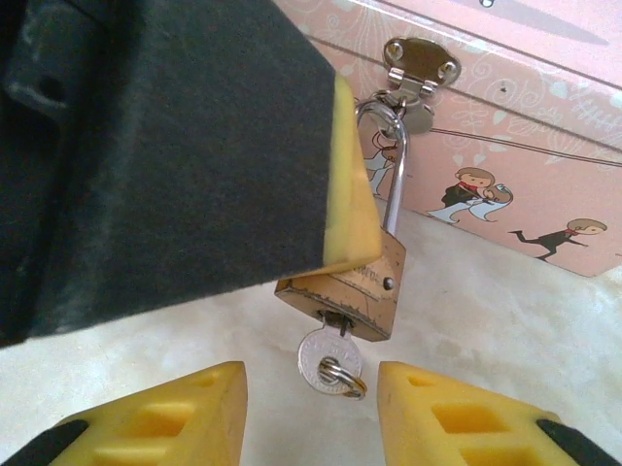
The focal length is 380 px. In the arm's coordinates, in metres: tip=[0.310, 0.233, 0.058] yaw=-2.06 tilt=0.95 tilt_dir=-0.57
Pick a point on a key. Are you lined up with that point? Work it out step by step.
Key: at (329, 362)
Spot straight below the gripper: (313, 381)
Offset right in the picture ~ 0.003 m
Offset up in the picture ~ 0.003 m
Picture right, in the arm's axes = (cos(yaw), sin(yaw)) = (cos(-2.06), sin(-2.06)) = (-0.470, -0.883)
Picture up, in the arm's axes = (-sin(yaw), cos(yaw)) = (0.883, -0.470)
Move = offset right * picture right + offset up * picture up = 0.003 * (-0.470, -0.883) + 0.003 * (0.883, -0.470) = (0.001, -0.004) m
Target = tip + move = (0.310, 0.233) + (0.001, -0.004) = (0.311, 0.229) m
Length of the move = sqrt(0.001**2 + (-0.004)**2) = 0.004 m
Lined up (within 0.02 m)? 0.004 < 0.02, so yes
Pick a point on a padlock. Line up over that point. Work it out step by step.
Padlock: at (349, 292)
Spot straight below the gripper: (313, 381)
Offset right in the picture ~ 0.006 m
Offset up in the picture ~ 0.017 m
Picture right, in the arm's axes = (cos(yaw), sin(yaw)) = (cos(-2.06), sin(-2.06)) = (-0.470, -0.883)
Picture up, in the arm's axes = (-sin(yaw), cos(yaw)) = (0.883, -0.470)
Move = offset right * picture right + offset up * picture up = 0.006 * (-0.470, -0.883) + 0.017 * (0.883, -0.470) = (0.012, -0.013) m
Target = tip + move = (0.310, 0.233) + (0.012, -0.013) = (0.322, 0.220) m
Length of the move = sqrt(0.012**2 + (-0.013)**2) = 0.018 m
Already lined up (within 0.02 m)? 0.018 < 0.02, so yes
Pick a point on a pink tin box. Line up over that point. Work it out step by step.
Pink tin box: at (505, 146)
Spot straight below the gripper: (313, 381)
Offset right in the picture ~ 0.066 m
Offset up in the picture ~ 0.075 m
Picture right, in the arm's axes = (cos(yaw), sin(yaw)) = (cos(-2.06), sin(-2.06)) = (-0.470, -0.883)
Picture up, in the arm's axes = (-sin(yaw), cos(yaw)) = (0.883, -0.470)
Move = offset right * picture right + offset up * picture up = 0.066 * (-0.470, -0.883) + 0.075 * (0.883, -0.470) = (0.035, -0.094) m
Target = tip + move = (0.310, 0.233) + (0.035, -0.094) = (0.345, 0.139) m
Length of the move = sqrt(0.035**2 + (-0.094)**2) = 0.100 m
Already lined up (within 0.02 m)? 0.100 >= 0.02, so no
